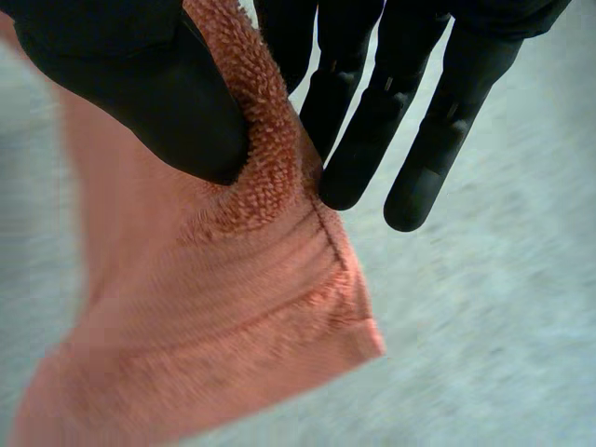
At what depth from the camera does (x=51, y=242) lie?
0.487m

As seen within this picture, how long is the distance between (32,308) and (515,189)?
0.837m

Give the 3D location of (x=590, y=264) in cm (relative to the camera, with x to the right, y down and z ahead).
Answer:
(61.8, 9.1, 75.7)

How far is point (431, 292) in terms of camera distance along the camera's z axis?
636 mm

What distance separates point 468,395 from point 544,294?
0.845 ft

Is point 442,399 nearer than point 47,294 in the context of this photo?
No

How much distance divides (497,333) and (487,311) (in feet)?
0.146

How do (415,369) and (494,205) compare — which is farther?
(494,205)

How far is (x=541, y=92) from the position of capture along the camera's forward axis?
787 mm

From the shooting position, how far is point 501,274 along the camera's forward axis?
68.4 cm

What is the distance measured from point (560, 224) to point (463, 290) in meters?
0.289

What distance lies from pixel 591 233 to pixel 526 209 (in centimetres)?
18.0

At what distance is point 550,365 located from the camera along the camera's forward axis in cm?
68.5

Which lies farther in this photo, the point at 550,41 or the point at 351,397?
the point at 550,41

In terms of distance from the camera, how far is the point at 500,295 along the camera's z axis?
2.215ft

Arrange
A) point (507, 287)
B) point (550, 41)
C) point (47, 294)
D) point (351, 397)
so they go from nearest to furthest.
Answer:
point (47, 294), point (351, 397), point (507, 287), point (550, 41)

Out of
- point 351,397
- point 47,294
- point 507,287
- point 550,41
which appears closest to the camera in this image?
point 47,294

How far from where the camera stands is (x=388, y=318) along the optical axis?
0.609 metres

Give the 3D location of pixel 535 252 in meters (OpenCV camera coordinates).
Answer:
(0.476, 0.064, 0.718)

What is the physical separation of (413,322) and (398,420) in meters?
0.155

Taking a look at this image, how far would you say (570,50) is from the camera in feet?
2.723

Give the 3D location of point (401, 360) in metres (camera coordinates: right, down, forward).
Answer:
(0.176, 0.231, 0.602)

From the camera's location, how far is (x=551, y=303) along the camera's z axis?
27.97 inches
